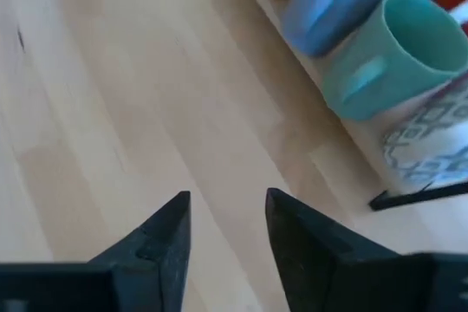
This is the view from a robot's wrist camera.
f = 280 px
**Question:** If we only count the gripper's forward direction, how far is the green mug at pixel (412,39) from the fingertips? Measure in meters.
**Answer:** 0.202 m

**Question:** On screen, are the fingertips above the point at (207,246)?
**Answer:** Yes

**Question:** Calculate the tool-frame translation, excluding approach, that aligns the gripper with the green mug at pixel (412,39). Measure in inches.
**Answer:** Right by 7.8 in and up by 2.7 in

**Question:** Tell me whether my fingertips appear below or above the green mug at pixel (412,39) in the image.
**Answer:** Below

